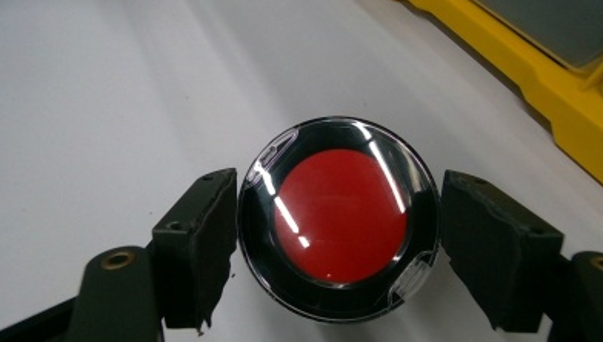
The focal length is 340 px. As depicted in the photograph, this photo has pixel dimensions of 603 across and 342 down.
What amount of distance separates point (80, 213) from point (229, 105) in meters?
0.09

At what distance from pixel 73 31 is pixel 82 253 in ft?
0.56

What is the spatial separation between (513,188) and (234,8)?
0.696ft

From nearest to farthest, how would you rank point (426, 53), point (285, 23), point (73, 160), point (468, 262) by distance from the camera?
1. point (468, 262)
2. point (73, 160)
3. point (426, 53)
4. point (285, 23)

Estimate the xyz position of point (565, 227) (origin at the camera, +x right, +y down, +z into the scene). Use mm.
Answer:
(118, 25, 147)

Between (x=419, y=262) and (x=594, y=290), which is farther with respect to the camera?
(x=419, y=262)

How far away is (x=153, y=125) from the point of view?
191 millimetres

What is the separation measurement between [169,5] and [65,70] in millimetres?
85

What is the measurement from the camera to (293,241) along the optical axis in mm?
84

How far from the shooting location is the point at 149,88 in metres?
0.20

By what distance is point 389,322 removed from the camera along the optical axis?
0.440 feet

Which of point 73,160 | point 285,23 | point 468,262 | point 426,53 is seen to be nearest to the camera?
point 468,262

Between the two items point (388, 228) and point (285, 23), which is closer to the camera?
point (388, 228)

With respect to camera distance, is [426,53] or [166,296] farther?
[426,53]

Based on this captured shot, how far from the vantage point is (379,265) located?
0.08 metres

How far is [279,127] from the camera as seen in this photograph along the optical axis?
18.5cm

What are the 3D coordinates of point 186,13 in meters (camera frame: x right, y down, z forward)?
(-0.083, -0.114, 0.241)

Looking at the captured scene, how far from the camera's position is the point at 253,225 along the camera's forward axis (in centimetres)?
8.6

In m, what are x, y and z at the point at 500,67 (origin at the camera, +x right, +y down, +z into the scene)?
(0.111, -0.058, 0.183)

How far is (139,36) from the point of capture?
23.0 centimetres

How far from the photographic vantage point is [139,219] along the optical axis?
0.16 meters

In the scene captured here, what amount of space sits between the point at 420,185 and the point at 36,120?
22.1 cm

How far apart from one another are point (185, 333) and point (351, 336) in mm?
66
